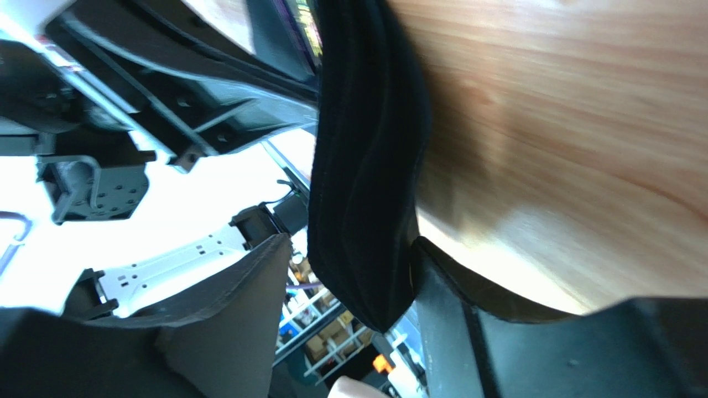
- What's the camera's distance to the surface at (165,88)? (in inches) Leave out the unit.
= 7.5
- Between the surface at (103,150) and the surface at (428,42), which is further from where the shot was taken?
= surface at (103,150)
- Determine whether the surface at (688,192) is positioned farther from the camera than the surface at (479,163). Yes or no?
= No
